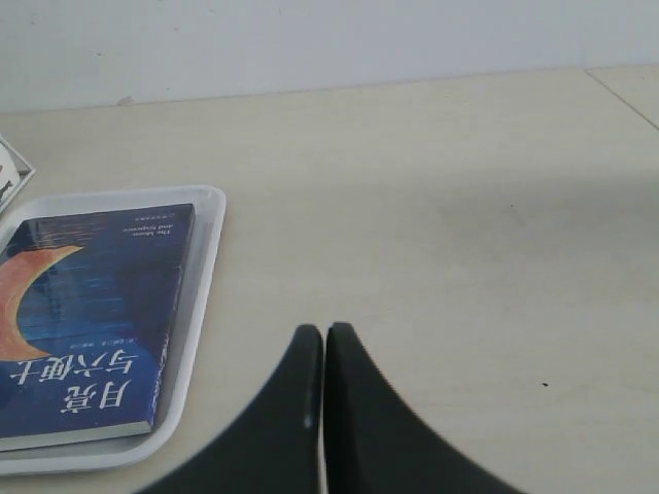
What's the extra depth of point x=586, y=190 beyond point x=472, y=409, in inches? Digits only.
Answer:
6.1
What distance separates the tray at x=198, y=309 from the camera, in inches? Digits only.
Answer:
13.8
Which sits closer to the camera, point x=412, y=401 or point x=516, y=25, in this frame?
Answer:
point x=412, y=401
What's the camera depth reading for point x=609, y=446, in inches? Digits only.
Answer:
10.2
